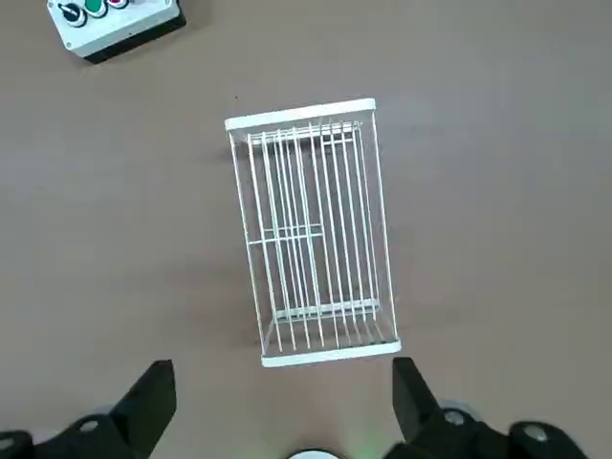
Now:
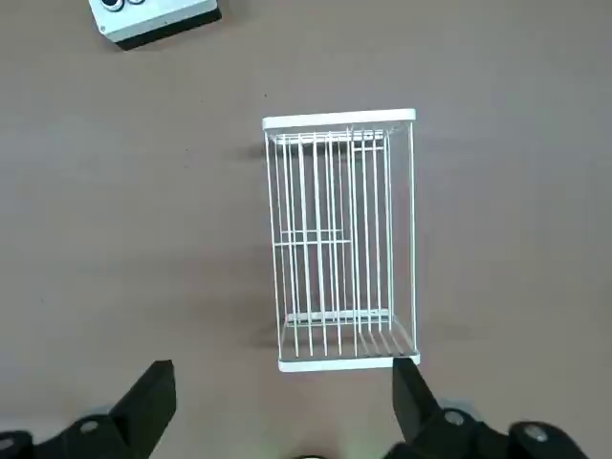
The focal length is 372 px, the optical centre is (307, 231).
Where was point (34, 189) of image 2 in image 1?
[16, 206]
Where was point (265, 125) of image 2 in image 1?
[227, 127]
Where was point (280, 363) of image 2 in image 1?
[264, 359]
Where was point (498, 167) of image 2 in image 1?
[468, 152]
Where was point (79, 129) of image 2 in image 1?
[55, 144]
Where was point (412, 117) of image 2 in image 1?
[372, 106]
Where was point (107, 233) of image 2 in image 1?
[90, 244]
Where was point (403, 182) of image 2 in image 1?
[375, 173]
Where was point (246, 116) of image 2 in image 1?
[216, 119]
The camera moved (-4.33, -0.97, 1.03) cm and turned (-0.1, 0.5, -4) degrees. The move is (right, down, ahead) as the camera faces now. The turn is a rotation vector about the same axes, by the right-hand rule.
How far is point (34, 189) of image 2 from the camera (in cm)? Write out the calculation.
In image 1: (16, 206)
Lens distortion: small
With the camera's turn undone = (16, 206) rotated by (0.1, -0.5, 4) degrees = (13, 185)
Shift in x = 13 - 34 = -21 px
Pixels from centre = 13 - 307 = -294 px
Depth = (focal length * move right - pixels from centre * move ahead) / shift = (372 * (-4.33) - (-294) * 1.03) / (-21) = (-1610.76 - (-302.82)) / (-21) = -1307.94 / (-21) = 62.3 cm
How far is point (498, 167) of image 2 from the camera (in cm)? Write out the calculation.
In image 1: (468, 152)
Lens distortion: small
With the camera's turn undone = (468, 152) rotated by (0.1, -0.5, 4) degrees = (469, 163)
Shift in x = 469 - 498 = -29 px
Pixels from centre = 469 - 307 = 162 px
Depth = (focal length * move right - pixels from centre * move ahead) / shift = (372 * (-4.33) - 162 * 1.03) / (-29) = (-1610.76 - 166.86) / (-29) = -1777.62 / (-29) = 61.3 cm
